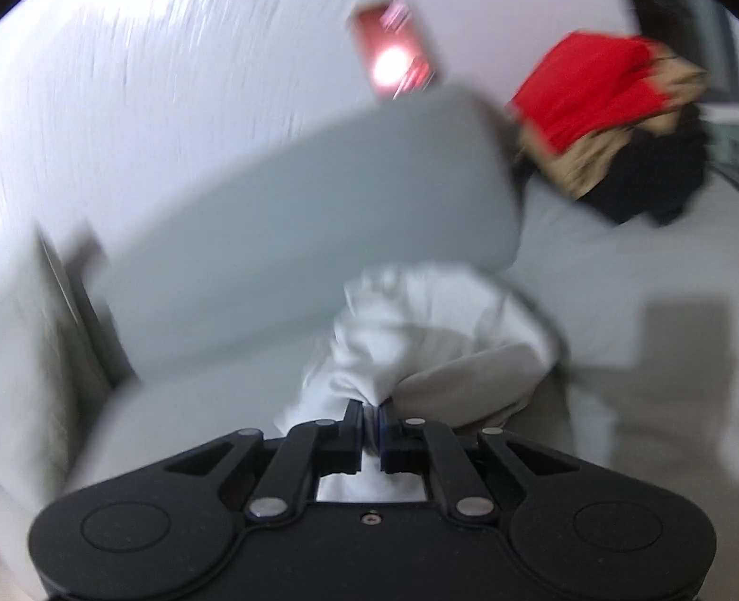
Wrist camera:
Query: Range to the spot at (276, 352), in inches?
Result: Estimated at 18.9 in.
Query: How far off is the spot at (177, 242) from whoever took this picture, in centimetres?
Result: It's 54.5 cm away.
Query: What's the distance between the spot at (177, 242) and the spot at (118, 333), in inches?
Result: Estimated: 12.0 in.
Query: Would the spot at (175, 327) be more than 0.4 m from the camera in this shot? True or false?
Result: True.
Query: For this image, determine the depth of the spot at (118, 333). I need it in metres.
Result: Roughly 0.647 m from the viewpoint.
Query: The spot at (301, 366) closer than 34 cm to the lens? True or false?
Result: False.
